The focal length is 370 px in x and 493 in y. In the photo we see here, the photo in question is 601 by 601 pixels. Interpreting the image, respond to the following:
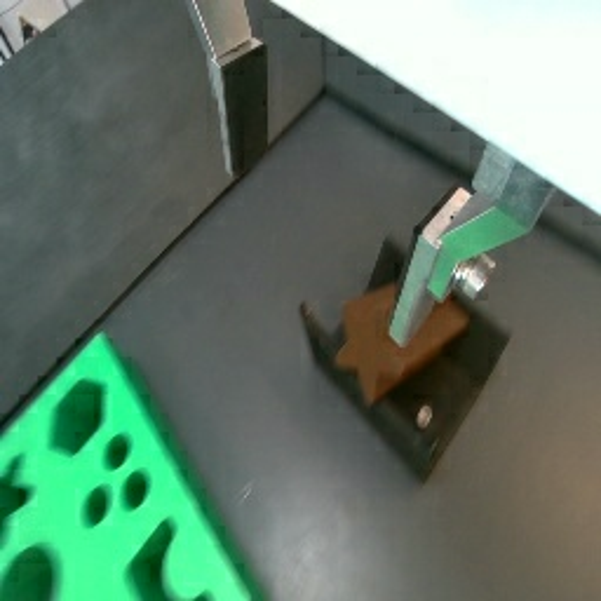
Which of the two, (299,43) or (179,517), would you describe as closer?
(179,517)

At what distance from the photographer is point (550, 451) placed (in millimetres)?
273

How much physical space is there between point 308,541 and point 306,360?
11.6 centimetres

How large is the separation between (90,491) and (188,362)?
0.12 metres

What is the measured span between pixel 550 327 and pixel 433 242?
0.906 ft

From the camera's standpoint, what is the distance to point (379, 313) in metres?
0.23

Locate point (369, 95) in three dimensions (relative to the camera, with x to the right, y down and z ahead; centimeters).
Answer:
(9.4, -19.3, 45.2)

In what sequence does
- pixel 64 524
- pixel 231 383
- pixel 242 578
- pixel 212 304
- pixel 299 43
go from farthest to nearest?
pixel 299 43 → pixel 212 304 → pixel 231 383 → pixel 64 524 → pixel 242 578

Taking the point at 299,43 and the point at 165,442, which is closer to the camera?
the point at 165,442

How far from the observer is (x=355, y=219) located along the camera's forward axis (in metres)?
0.40

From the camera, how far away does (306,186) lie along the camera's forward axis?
0.44m

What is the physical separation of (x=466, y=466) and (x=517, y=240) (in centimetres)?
17.6

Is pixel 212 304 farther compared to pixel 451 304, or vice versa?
pixel 212 304

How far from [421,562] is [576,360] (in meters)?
0.18

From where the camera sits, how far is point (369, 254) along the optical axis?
0.38m

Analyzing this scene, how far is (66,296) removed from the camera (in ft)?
1.31

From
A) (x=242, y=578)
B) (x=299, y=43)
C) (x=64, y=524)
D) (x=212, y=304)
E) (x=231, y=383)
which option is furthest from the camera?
(x=299, y=43)

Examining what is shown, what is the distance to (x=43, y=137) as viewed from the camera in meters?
0.38

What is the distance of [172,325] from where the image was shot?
0.40 meters

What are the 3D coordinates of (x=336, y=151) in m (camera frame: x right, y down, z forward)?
(0.053, -0.140, 0.451)

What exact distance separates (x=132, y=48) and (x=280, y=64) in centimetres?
17.5

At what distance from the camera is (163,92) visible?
1.379 ft

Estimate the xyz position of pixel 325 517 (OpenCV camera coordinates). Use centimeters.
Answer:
(2.5, 12.6, 28.7)
